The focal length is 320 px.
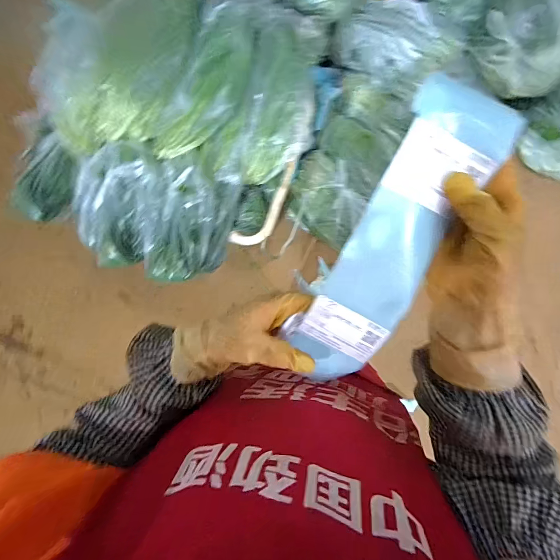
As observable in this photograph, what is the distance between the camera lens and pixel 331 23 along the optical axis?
44.18 inches

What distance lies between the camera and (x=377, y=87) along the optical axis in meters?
1.082

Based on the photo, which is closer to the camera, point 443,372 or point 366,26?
point 443,372

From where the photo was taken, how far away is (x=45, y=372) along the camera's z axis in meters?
1.509

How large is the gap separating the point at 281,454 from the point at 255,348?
89 mm

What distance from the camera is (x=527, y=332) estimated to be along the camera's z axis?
1.264 meters

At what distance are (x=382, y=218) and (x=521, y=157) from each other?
1315 mm

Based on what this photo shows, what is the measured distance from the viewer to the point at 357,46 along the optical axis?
1.077 m

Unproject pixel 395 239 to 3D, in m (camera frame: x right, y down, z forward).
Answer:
(0.095, -0.033, 0.263)

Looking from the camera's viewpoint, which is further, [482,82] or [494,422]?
[482,82]

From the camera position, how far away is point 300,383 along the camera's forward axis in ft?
1.188

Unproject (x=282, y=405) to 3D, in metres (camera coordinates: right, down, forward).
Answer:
(0.003, 0.115, 0.293)

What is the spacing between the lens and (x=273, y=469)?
21.4cm

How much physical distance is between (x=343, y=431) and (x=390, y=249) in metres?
0.159

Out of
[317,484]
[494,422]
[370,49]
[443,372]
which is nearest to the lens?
[317,484]

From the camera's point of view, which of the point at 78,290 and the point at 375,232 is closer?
the point at 375,232

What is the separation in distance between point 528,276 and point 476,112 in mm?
664

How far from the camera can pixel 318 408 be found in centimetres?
29.7

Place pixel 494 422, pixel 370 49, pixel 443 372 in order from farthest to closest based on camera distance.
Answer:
pixel 370 49 > pixel 443 372 > pixel 494 422

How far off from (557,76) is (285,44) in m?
0.980

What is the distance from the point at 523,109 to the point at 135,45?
131.6cm

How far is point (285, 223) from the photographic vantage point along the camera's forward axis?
1.226 meters

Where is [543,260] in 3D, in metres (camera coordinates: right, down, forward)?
(1.041, -0.076, 1.264)
